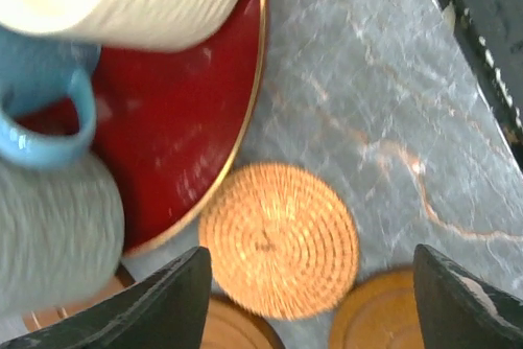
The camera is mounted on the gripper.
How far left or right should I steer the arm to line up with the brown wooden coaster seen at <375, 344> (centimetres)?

Right: 3.6 cm

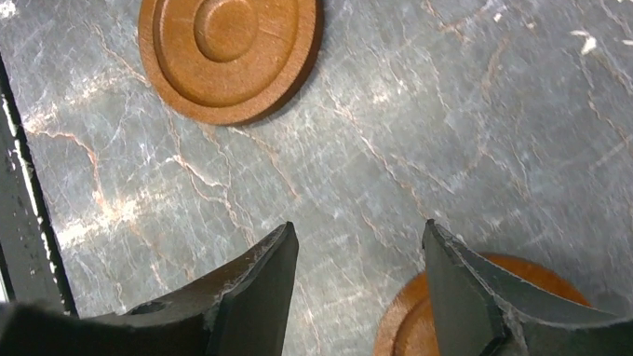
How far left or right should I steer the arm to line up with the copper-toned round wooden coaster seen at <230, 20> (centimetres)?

Left: 7.2 cm

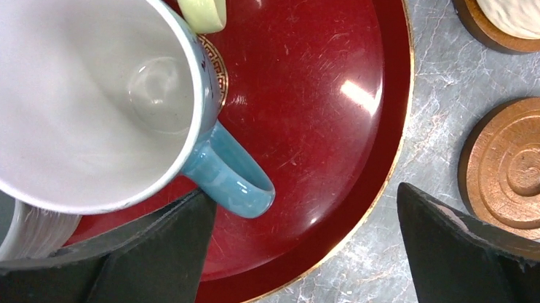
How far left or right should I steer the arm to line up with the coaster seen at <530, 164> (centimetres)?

Right: 16.9 cm

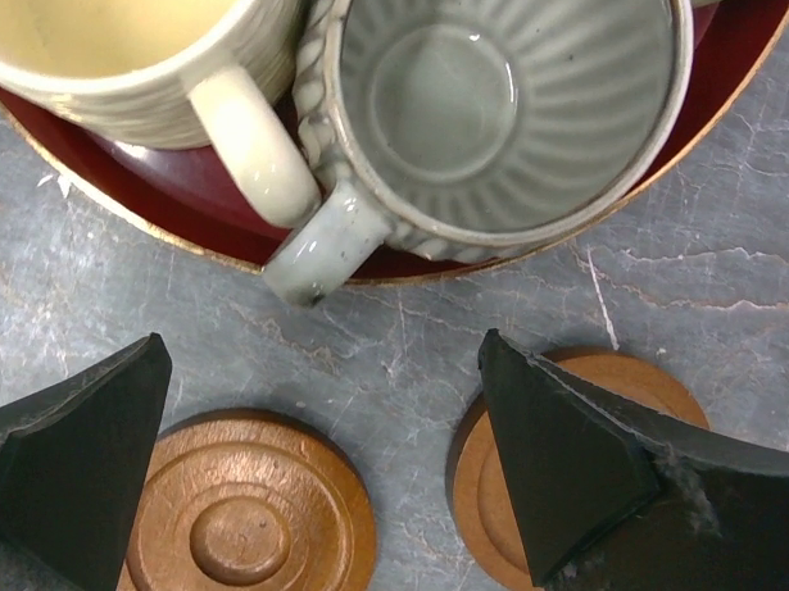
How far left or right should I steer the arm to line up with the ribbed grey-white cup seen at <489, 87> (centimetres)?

Right: 5.8 cm

